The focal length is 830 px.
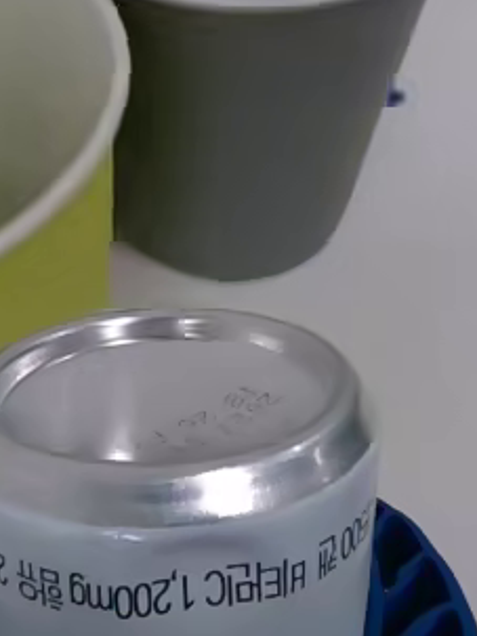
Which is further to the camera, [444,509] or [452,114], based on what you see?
[452,114]

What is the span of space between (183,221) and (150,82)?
0.112 metres

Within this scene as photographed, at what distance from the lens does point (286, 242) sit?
491 millimetres

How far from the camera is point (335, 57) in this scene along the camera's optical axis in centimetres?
35.1

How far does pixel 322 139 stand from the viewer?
1.352ft

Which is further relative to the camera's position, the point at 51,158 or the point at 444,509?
the point at 444,509

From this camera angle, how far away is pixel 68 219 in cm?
27.0

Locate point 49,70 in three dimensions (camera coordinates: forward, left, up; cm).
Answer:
(35.8, 8.5, 11.1)

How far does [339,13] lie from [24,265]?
0.164 meters

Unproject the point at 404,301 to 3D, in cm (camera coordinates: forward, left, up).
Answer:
(51.8, -10.1, 1.1)

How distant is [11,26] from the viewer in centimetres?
35.4

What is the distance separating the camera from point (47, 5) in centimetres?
33.7

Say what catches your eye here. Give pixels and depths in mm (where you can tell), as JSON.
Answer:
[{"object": "can", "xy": [167, 517]}, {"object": "gray bin", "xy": [246, 11], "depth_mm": 315}]

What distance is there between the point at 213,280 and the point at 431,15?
0.322 m

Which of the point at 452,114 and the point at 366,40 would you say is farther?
the point at 452,114

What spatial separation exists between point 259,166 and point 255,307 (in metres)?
0.117

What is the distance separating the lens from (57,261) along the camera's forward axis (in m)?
0.286

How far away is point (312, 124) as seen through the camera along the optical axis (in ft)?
1.298
